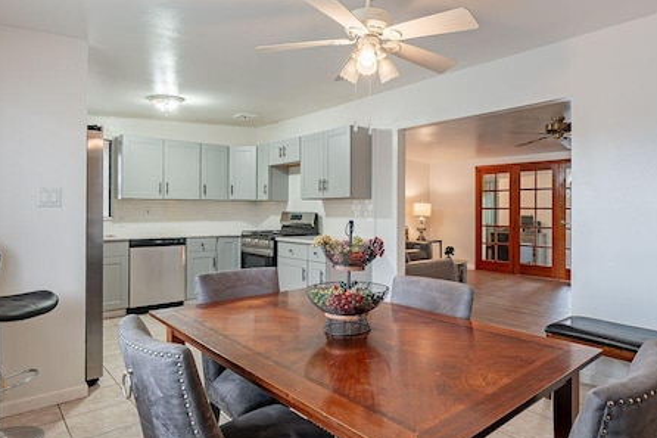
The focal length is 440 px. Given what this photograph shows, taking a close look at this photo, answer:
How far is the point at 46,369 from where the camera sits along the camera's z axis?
10.1 feet

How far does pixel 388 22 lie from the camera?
199 cm

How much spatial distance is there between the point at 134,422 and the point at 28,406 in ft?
2.61

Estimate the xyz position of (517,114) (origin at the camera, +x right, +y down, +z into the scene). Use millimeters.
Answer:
(2158, -1189, 4722)

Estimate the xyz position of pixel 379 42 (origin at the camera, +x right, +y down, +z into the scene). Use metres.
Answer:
(0.25, -0.86, 2.08)

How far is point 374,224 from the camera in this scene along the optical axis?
4.55 meters

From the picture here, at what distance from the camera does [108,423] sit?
8.99 feet

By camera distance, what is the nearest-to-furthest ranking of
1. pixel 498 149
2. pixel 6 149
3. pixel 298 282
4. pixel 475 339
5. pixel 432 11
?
1. pixel 475 339
2. pixel 432 11
3. pixel 6 149
4. pixel 298 282
5. pixel 498 149

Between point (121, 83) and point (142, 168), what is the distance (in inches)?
55.8

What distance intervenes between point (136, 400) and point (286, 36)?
245cm

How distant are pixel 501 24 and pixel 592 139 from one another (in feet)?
3.29

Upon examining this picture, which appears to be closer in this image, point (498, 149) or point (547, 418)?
point (547, 418)

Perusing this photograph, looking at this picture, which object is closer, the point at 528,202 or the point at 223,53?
the point at 223,53

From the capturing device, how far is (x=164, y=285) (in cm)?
538

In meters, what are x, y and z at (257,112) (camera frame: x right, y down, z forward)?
(-0.86, -1.31, 5.45)

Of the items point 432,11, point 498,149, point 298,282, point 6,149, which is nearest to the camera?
point 432,11

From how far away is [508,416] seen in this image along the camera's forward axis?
1045 millimetres

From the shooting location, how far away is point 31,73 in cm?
302

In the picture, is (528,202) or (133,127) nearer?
(133,127)

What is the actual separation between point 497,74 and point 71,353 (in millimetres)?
3674

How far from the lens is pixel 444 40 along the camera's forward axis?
9.57 feet

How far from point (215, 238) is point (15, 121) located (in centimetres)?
299

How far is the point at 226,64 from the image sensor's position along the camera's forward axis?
3.61 m
